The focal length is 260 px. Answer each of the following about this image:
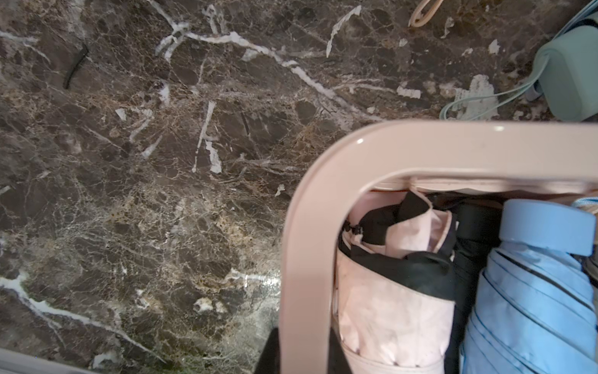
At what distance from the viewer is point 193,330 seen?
0.22m

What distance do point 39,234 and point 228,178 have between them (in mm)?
174

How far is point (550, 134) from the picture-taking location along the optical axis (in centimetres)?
6.2

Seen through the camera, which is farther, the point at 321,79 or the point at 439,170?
the point at 321,79

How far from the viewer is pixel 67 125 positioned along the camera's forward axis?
216 millimetres

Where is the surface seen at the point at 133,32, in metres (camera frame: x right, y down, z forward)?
(-0.129, -0.113, 0.207)

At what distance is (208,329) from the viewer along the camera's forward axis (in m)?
0.22

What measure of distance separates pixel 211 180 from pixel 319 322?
6.46 inches

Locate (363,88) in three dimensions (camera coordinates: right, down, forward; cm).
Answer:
(4.9, -6.9, 19.4)

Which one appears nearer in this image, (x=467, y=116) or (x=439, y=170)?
(x=439, y=170)

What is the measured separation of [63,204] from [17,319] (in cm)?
11.1

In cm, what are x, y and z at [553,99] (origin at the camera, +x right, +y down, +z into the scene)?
(17.6, -5.6, 17.7)

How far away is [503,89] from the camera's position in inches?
7.28

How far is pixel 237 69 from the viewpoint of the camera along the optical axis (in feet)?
0.66

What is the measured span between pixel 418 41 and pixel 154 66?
0.659 ft

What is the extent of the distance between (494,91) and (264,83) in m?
0.17

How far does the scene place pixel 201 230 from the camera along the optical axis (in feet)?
0.69

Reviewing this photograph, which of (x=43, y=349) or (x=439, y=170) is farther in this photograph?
(x=43, y=349)

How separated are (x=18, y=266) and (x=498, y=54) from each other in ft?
1.38

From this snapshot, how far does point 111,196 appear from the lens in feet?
0.71

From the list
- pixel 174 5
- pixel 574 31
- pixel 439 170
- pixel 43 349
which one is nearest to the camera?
pixel 439 170

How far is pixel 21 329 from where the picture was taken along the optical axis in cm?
23.1

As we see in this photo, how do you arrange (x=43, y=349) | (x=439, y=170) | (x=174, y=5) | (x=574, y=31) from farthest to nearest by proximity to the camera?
1. (x=43, y=349)
2. (x=174, y=5)
3. (x=574, y=31)
4. (x=439, y=170)
